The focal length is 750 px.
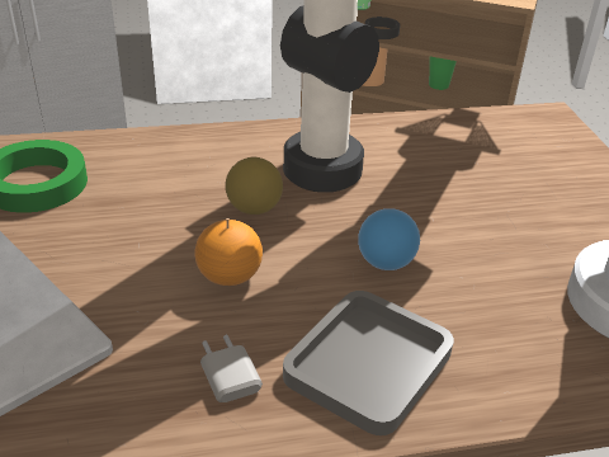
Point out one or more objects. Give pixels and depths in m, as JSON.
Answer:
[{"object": "ball", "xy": [254, 185], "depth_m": 0.770}, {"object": "charger", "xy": [230, 372], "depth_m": 0.609}, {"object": "tray", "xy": [368, 361], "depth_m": 0.642}]

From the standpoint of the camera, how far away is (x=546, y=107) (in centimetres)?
103.7

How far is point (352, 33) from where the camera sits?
29.35 inches

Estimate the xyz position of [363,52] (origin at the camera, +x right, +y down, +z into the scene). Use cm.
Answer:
(6.1, -18.0, 77.3)

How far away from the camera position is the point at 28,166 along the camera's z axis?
87.0 centimetres

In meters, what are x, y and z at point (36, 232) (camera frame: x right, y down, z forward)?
(-0.273, 0.005, 0.773)

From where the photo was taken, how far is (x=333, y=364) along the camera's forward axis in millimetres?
637

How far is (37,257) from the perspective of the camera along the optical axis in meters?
0.743

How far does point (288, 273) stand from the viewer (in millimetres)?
735

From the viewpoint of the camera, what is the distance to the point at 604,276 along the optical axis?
693mm

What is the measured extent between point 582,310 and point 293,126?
44.1 cm

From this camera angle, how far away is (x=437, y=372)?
63.1 centimetres
